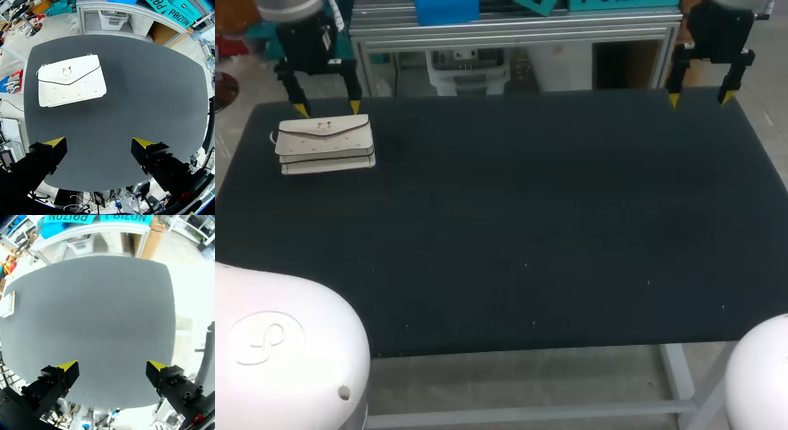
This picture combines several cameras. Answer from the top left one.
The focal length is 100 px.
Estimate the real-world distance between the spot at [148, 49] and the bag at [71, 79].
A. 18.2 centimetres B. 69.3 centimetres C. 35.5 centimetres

C. 35.5 centimetres

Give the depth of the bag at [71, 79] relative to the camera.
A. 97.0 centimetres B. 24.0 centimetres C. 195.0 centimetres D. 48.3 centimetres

B. 24.0 centimetres

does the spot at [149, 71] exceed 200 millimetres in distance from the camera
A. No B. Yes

B. Yes

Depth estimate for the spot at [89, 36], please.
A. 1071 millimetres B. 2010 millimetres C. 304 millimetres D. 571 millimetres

C. 304 millimetres

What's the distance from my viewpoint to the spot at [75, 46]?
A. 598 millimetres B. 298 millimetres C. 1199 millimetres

B. 298 millimetres

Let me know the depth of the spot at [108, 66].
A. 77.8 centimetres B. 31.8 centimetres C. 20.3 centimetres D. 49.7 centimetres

B. 31.8 centimetres

